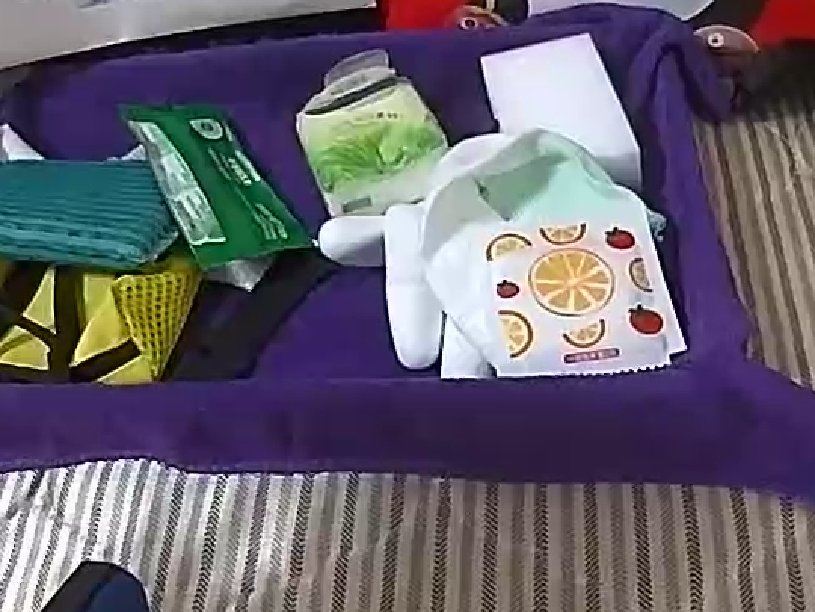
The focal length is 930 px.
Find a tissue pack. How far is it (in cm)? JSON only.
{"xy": [369, 130], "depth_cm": 37.5}
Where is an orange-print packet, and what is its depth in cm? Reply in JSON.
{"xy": [580, 299], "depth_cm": 31.0}
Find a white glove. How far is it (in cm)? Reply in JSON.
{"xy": [435, 260], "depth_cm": 31.9}
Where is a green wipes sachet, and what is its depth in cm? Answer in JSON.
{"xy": [209, 170], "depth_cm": 37.8}
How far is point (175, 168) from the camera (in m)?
0.371
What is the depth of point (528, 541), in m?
0.288
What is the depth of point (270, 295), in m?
0.354
